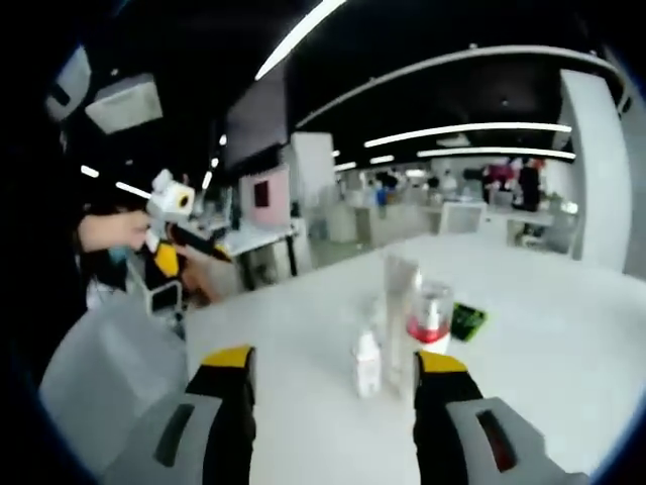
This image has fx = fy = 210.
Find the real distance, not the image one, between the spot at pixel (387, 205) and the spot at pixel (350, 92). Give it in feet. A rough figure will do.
7 feet.

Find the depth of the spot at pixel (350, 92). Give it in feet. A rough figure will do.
9 feet.

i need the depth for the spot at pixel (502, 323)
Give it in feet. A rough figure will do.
1 foot.

